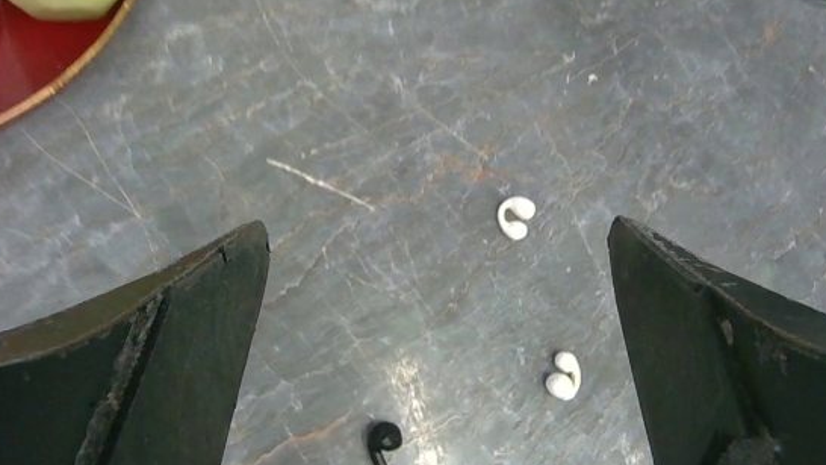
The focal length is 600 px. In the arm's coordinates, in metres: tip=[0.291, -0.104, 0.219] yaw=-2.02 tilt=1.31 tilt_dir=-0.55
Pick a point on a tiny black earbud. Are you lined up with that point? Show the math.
Tiny black earbud: pixel (383, 433)
Going straight down, the gripper lands at: (317, 332)
Offset right in the picture ≈ 0.038 m
Offset up in the picture ≈ -0.053 m
Picture right, in the arm's axes = (cos(yaw), sin(yaw)) = (cos(-2.02), sin(-2.02)) = (-0.434, -0.901)
Picture up, in the arm's axes = (-sin(yaw), cos(yaw)) = (0.901, -0.434)
Move = offset right · picture right + offset up · picture up = 0.038 · (-0.434, -0.901) + (-0.053) · (0.901, -0.434) = (-0.064, -0.011) m
New position = tip + move = (0.291, -0.104) + (-0.064, -0.011) = (0.227, -0.115) m
Length of the move = √((-0.064)² + (-0.011)²) = 0.065 m
Lined up (within 0.02 m)? 0.065 ≥ 0.02, so no
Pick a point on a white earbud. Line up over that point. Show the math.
White earbud: pixel (521, 206)
Going straight down, the gripper lands at: (317, 332)
Offset right in the picture ≈ 0.125 m
Offset up in the picture ≈ 0.082 m
Picture right, in the arm's axes = (cos(yaw), sin(yaw)) = (cos(-2.02), sin(-2.02)) = (-0.434, -0.901)
Picture up, in the arm's axes = (-sin(yaw), cos(yaw)) = (0.901, -0.434)
Move = offset right · picture right + offset up · picture up = 0.125 · (-0.434, -0.901) + 0.082 · (0.901, -0.434) = (0.020, -0.148) m
New position = tip + move = (0.291, -0.104) + (0.020, -0.148) = (0.311, -0.252) m
Length of the move = √(0.020² + (-0.148)²) = 0.149 m
Lined up before the move (within 0.02 m)? 0.149 ≥ 0.02, so no
